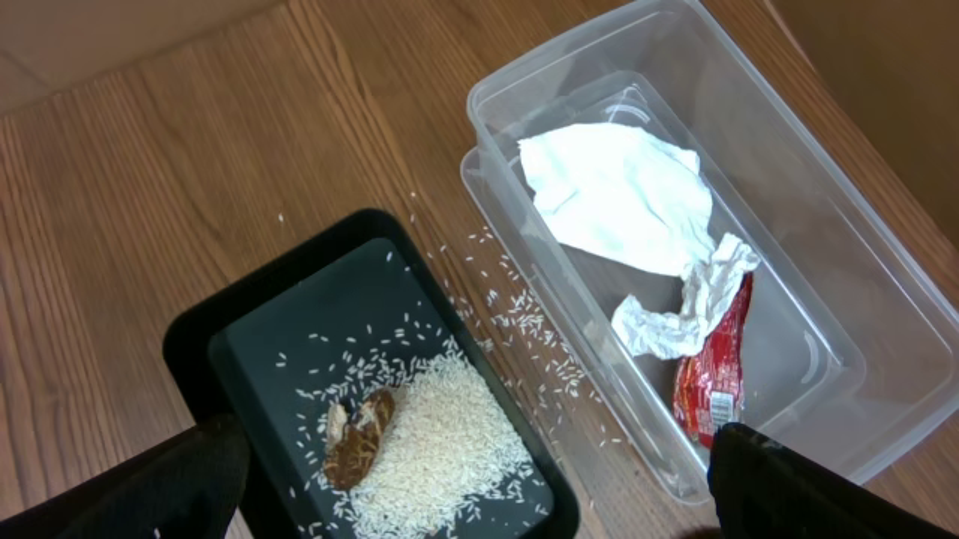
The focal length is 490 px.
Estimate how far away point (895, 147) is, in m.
0.432
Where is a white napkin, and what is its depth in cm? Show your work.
Location: (624, 196)
Endpoints: (581, 124), (710, 331)
Size in pixels = √((710 - 581)² + (331 - 124)²) = 244 px
Physical size ≈ 19.4 cm
Distance from the camera = focal length × physical size / size in pixels = 490 × 19.4 / 244 = 39.0 cm
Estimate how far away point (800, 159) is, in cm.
32.8
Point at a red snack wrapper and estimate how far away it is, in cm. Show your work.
Location: (708, 396)
Endpoints: (684, 357), (739, 362)
Size in pixels = √((739 - 684)² + (362 - 357)²) = 55 px
Physical size ≈ 4.1 cm
Distance from the camera = focal length × physical size / size in pixels = 490 × 4.1 / 55 = 36.5 cm
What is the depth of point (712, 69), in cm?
35.4
